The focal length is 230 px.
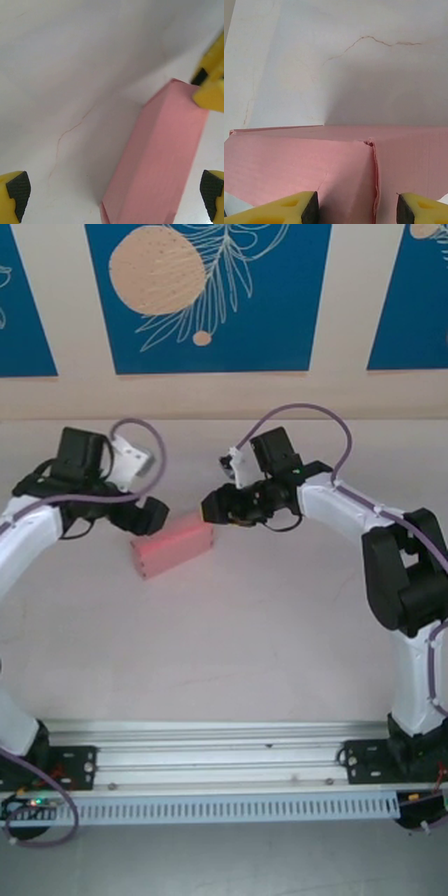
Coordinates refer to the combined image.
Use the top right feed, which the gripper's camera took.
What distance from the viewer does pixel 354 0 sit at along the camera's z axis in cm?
25.0

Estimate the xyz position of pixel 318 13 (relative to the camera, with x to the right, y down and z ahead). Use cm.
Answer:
(-2.1, -12.3, 29.6)

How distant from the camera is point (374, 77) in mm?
221

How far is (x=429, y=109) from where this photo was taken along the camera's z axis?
0.177m

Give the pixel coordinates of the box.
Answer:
(345,167)

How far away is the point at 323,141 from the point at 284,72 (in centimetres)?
26.0

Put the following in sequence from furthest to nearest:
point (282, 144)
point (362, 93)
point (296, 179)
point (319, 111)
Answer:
point (319, 111) → point (362, 93) → point (282, 144) → point (296, 179)

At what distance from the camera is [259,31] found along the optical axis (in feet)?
1.382

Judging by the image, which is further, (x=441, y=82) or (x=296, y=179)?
(x=441, y=82)

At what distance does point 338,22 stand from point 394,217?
0.226m

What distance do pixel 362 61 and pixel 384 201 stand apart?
168 mm

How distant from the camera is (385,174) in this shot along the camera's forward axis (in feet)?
0.300

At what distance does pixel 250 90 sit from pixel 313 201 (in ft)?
1.242

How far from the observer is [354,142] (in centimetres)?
9.4

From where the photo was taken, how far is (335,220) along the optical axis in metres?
0.084

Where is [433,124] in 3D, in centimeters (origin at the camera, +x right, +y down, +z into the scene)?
(7.5, 1.0, 17.4)

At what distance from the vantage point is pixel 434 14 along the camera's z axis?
0.593ft

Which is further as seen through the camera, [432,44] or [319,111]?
[319,111]
